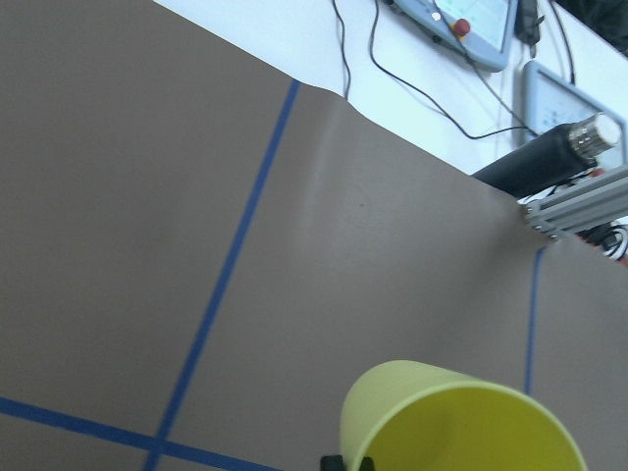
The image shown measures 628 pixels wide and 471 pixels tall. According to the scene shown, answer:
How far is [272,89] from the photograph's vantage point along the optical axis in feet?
1.664

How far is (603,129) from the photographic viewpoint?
564 mm

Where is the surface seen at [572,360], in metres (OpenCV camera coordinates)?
(0.340, 0.161, 0.599)

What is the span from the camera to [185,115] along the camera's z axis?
0.451 meters

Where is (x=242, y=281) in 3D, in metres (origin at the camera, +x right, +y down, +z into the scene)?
(-0.067, 0.040, 0.428)

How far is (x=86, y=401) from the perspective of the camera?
345mm

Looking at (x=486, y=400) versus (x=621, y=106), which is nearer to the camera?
(x=486, y=400)

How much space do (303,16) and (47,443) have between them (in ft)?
2.117

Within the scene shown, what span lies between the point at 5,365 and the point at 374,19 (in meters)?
0.722

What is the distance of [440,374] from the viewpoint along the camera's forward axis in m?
0.192

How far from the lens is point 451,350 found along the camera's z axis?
0.515 meters

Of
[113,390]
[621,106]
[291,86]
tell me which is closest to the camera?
[113,390]

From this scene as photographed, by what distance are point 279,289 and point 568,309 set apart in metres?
0.426

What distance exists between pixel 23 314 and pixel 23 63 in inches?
8.67

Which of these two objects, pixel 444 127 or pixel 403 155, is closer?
pixel 403 155

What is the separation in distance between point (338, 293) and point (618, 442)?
17.78 inches

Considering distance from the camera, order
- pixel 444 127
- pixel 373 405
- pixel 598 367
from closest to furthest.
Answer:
1. pixel 373 405
2. pixel 598 367
3. pixel 444 127

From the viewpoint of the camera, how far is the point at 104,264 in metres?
0.379

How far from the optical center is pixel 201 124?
1.497 feet

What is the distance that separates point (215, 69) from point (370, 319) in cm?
31.0

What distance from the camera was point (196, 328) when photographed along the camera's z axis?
397mm

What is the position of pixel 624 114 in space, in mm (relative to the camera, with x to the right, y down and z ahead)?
(727, -290, 1063)
